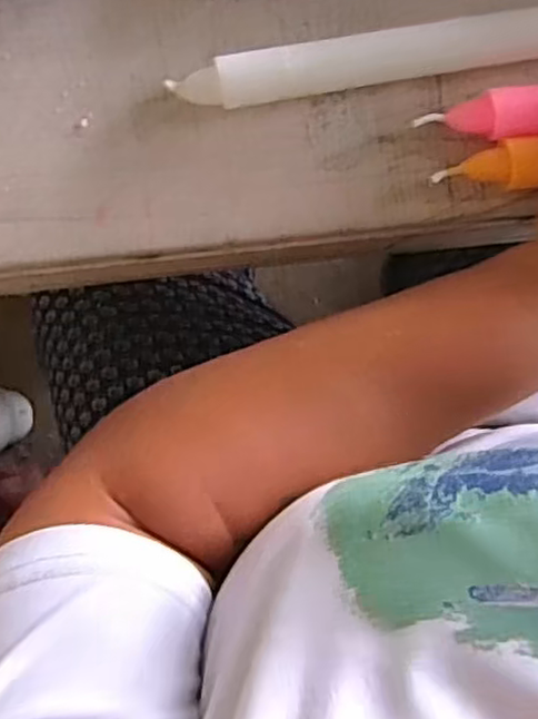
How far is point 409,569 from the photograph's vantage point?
212 millimetres

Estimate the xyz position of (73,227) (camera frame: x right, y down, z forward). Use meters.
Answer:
(-0.085, -0.059, 0.325)

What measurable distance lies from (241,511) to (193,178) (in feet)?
0.479

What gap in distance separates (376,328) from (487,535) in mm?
96

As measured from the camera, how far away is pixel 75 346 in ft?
1.638

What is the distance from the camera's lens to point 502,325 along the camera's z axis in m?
0.289

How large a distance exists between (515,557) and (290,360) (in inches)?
4.40

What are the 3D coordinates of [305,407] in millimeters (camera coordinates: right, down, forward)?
(14, 18, 286)

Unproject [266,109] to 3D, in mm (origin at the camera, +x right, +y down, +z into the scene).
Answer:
(-1, -114, 325)

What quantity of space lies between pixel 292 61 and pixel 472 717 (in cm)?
24.5

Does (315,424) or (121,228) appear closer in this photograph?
(315,424)

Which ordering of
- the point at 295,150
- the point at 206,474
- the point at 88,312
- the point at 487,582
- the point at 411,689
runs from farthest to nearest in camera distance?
1. the point at 88,312
2. the point at 295,150
3. the point at 206,474
4. the point at 487,582
5. the point at 411,689

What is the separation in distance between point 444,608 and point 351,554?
0.033 metres

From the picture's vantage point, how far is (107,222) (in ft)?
1.071

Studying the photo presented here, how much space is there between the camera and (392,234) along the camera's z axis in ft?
1.090

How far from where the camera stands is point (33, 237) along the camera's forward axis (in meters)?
0.324

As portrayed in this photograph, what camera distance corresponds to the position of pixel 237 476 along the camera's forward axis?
279 millimetres

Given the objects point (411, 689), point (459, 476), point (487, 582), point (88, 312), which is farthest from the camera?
point (88, 312)

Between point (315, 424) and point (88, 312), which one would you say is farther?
point (88, 312)

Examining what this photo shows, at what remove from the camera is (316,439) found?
0.285 metres

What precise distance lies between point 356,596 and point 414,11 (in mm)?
261

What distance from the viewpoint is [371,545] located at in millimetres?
223
